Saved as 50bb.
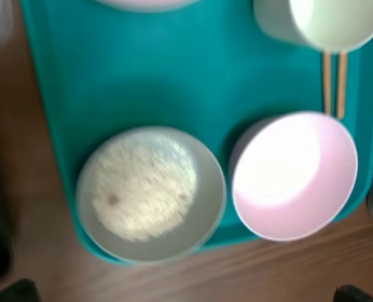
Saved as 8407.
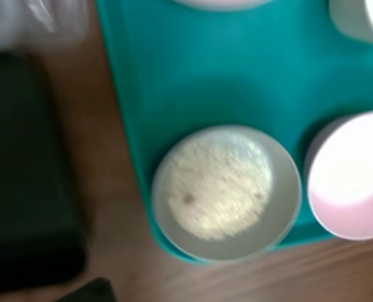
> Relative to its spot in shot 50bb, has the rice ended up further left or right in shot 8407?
right
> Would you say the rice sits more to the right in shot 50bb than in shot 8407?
no
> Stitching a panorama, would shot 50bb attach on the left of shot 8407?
no
